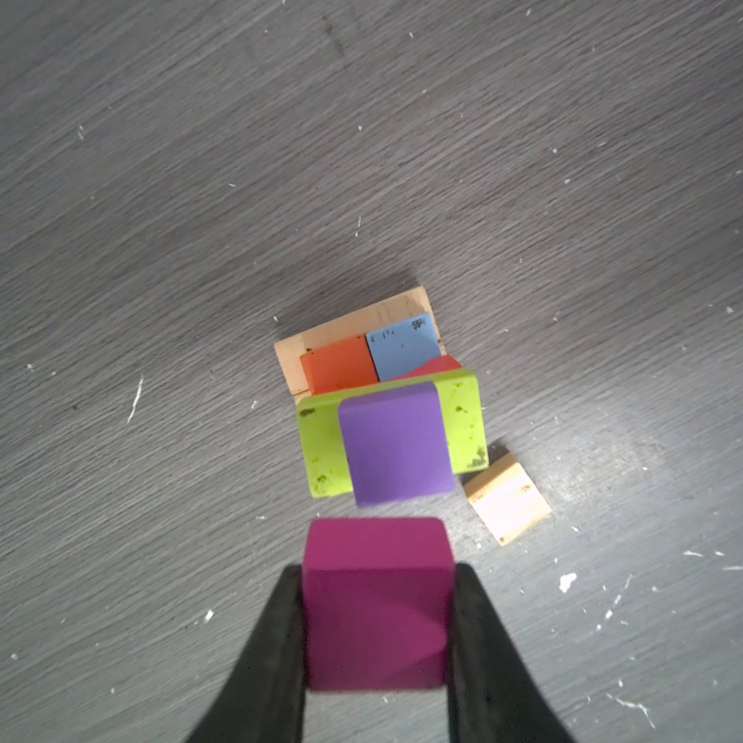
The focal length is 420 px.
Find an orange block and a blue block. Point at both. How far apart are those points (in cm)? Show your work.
Orange block: at (337, 370), depth ≈ 18.0 cm
Blue block: at (405, 347), depth ≈ 17.8 cm
Difference across the image ≈ 3.0 cm
Depth difference = 18.0 - 17.8 = 0.2 cm
Total distance = √(difference across the image² + depth difference²) = √(3.0² + 0.2²) = 3.0 cm
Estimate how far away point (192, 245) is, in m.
0.205
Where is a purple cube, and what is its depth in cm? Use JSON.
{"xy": [395, 443], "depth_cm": 12.1}
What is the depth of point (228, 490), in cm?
21.9
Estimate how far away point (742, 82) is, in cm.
18.9
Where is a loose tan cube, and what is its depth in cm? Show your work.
Position in the image: (508, 498)
Edge pixels: (480, 518), (532, 482)
Apparent span = √((532 - 480)² + (518 - 482)²) = 63 px
Actual span ≈ 3.0 cm
Distance = focal length × actual span / apparent span = 420 × 3.0 / 63 = 20.0 cm
